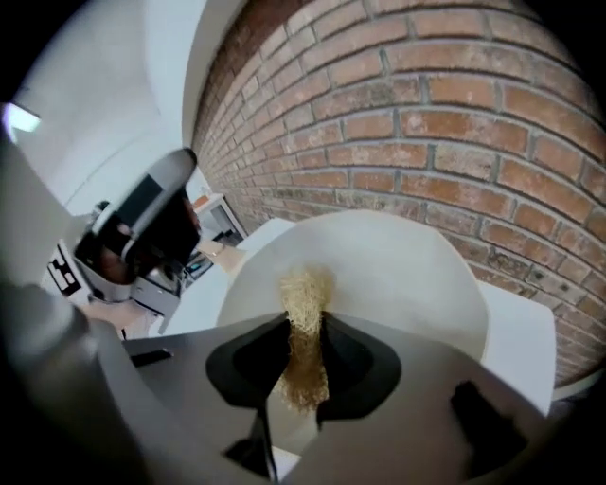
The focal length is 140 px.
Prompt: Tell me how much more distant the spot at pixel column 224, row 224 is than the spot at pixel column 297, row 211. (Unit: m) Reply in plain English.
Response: From the viewpoint, the spot at pixel column 224, row 224 is farther than the spot at pixel column 297, row 211 by approximately 1.741 m.

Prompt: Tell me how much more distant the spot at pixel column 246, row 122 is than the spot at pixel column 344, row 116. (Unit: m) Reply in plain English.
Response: From the viewpoint, the spot at pixel column 246, row 122 is farther than the spot at pixel column 344, row 116 by approximately 0.218 m.

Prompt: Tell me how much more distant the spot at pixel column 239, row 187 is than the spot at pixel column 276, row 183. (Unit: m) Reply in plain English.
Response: From the viewpoint, the spot at pixel column 239, row 187 is farther than the spot at pixel column 276, row 183 by approximately 0.378 m.

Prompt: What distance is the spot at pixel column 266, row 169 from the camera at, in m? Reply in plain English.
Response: From where the picture was taken, the spot at pixel column 266, row 169 is about 0.596 m away.

